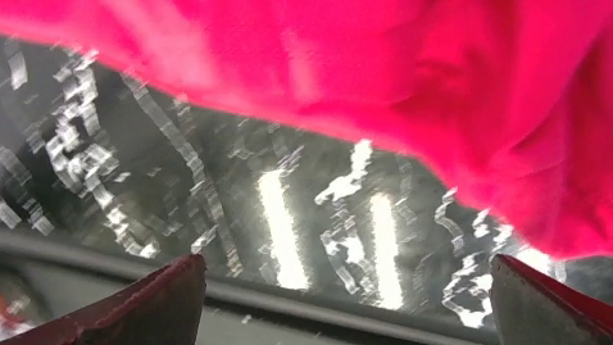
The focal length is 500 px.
1. Project the fingertip-to-cloth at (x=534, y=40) vector onto the approach axis: how long is it (inches)? Roughly is fine.
1 in.
2. Is the gripper pointing at the cloth tightly enough, meaning within 2 in? True or false?
False.
